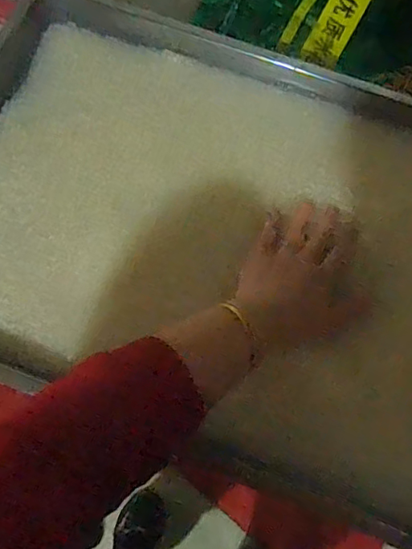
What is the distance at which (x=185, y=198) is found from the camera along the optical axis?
19.64 inches

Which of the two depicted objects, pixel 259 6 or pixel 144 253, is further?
pixel 259 6

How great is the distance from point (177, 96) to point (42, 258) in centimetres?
21.3

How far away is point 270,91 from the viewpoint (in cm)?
54.4

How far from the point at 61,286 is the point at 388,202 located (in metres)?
0.316

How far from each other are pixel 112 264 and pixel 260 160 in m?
0.177

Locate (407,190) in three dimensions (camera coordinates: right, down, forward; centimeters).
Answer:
(19.3, -8.1, 51.0)

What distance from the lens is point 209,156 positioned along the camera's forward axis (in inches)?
20.40

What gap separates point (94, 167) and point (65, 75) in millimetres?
114

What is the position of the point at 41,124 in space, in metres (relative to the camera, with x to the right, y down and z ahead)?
(-0.164, -0.150, 0.525)

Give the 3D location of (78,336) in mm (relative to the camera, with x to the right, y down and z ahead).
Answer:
(-111, 54, 457)

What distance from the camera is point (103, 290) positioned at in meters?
0.468

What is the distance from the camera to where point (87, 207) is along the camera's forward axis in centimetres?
49.2

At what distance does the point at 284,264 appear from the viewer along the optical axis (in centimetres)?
45.6

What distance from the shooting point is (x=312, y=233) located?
481mm

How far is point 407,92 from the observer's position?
0.571 metres

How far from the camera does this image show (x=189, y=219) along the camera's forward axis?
1.613 ft

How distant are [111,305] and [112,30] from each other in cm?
30.4

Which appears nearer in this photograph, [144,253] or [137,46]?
[144,253]

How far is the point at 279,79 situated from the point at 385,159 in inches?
5.41
